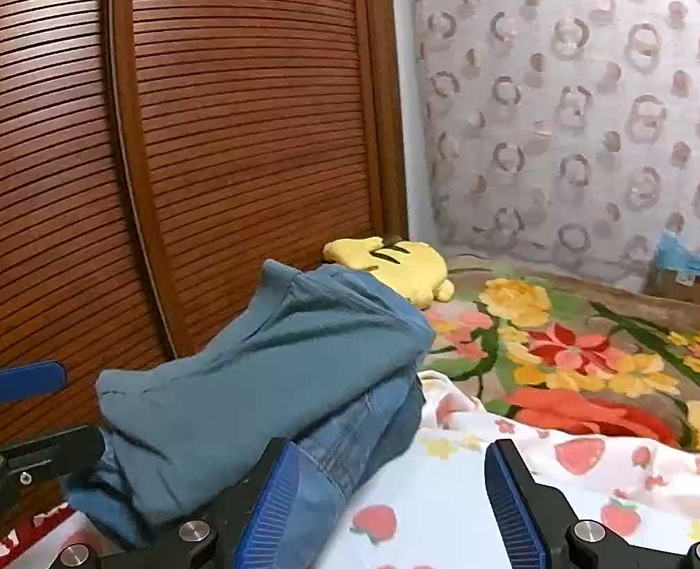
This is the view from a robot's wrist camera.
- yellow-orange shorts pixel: not found
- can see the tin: no
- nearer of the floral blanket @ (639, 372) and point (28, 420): point (28, 420)
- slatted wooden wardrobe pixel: (47, 143)
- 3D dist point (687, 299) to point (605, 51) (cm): 101.5
